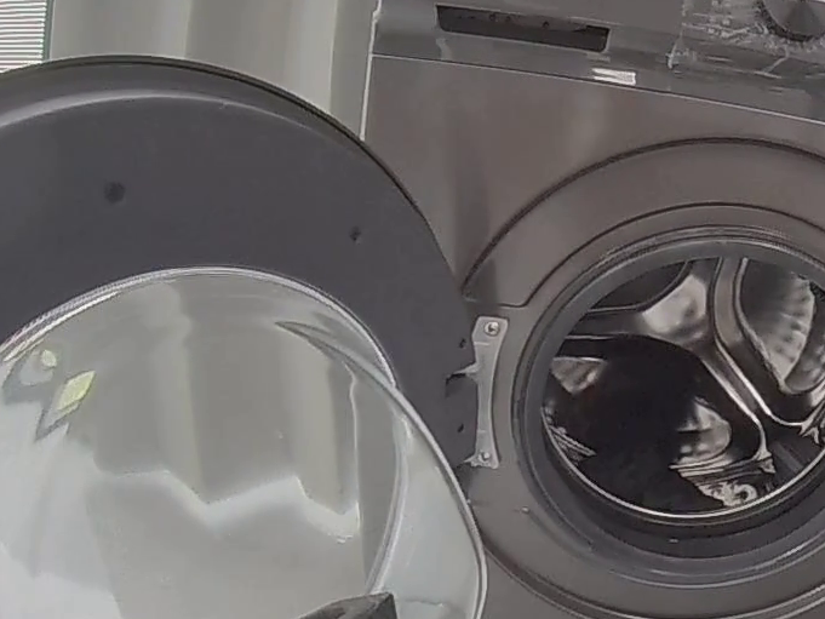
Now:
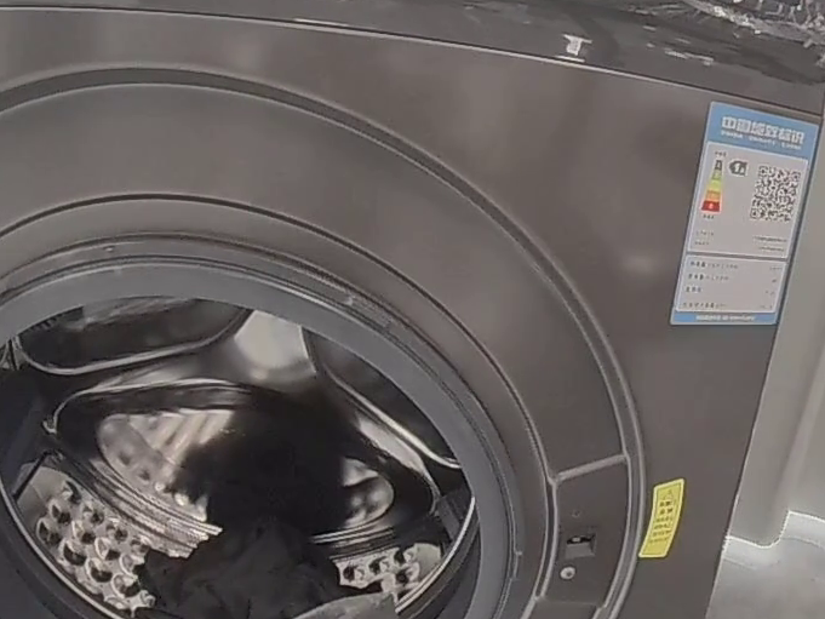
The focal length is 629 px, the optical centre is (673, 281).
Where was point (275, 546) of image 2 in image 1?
[654, 461]
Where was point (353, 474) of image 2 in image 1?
[699, 421]
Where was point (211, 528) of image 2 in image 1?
[590, 449]
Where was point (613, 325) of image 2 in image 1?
out of view
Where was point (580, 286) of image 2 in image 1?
out of view
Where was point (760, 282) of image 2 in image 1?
out of view
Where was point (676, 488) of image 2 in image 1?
out of view
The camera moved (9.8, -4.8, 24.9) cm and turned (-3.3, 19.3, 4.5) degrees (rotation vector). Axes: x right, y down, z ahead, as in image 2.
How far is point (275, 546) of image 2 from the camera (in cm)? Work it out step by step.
Same point in image 1: (654, 461)
Lens distortion: too large to triangulate
Estimated depth ≈ 49.2 cm
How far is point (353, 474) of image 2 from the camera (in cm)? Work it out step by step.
Same point in image 1: (699, 421)
Lens distortion: too large to triangulate
Estimated depth ≈ 59.7 cm
